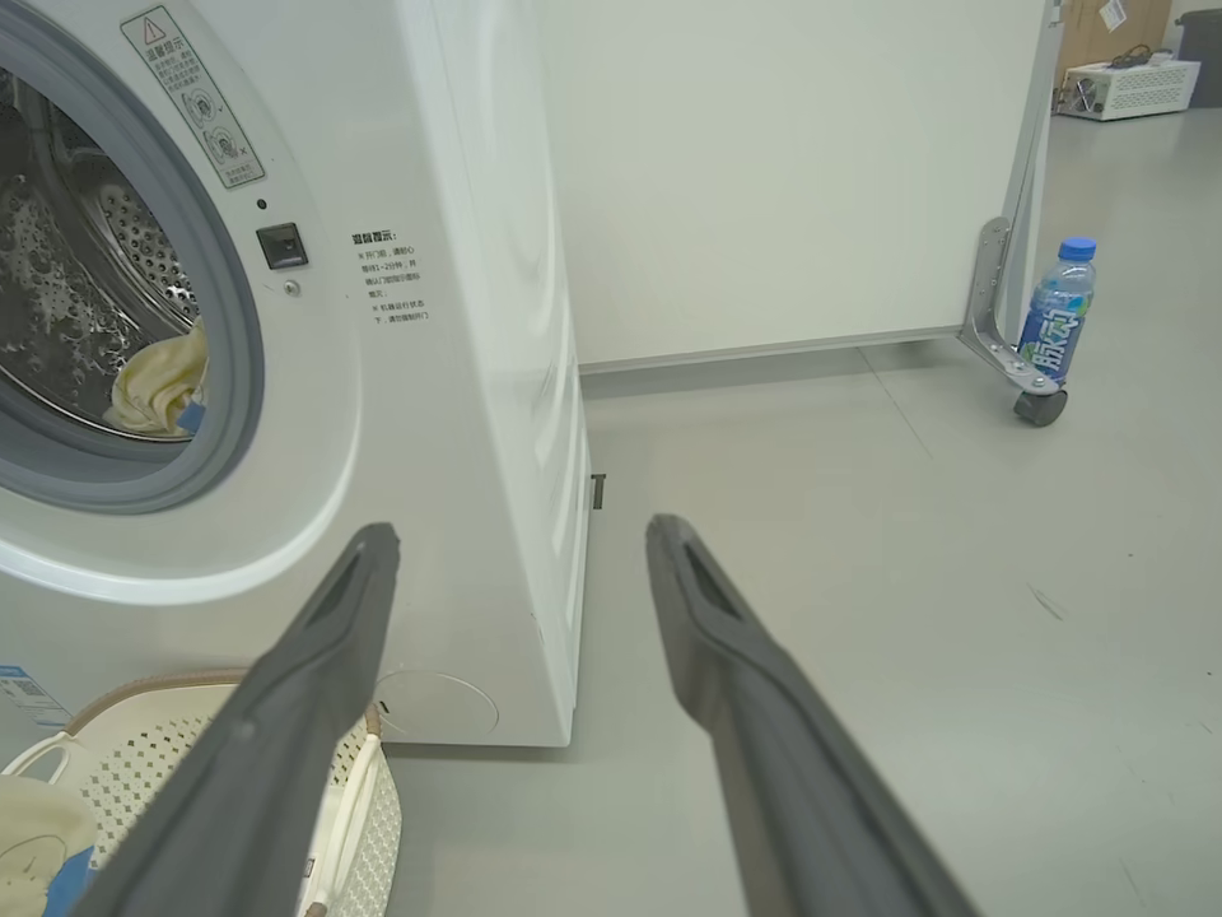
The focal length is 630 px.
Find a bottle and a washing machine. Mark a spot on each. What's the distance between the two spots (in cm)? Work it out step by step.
Bottle: pixel (1060, 301), depth: about 79.2 cm
Washing machine: pixel (42, 186), depth: about 62.1 cm
Offset across the image: about 119.1 cm
Depth offset = 79.2 - 62.1 = 17.1 cm
Total distance = sqrt(offset across the image^2 + depth offset^2) = sqrt(119.1^2 + 17.1^2) = 120.3 cm
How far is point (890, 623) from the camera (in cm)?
63.9
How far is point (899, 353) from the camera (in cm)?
104.6
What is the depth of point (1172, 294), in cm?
105.5
